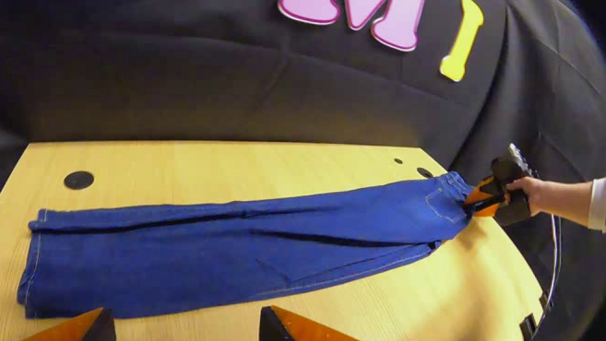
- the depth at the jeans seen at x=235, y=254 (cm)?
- I'd estimate 38.1cm.
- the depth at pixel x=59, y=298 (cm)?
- I'd estimate 21.7cm.
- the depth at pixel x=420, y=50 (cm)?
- I'd estimate 65.4cm.
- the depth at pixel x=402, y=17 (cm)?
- I'd estimate 55.8cm.
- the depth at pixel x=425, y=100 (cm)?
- I'd estimate 81.0cm.
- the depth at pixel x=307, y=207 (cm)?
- I'd estimate 52.0cm.
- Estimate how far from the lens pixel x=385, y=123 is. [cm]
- Somewhere near 80.0cm.
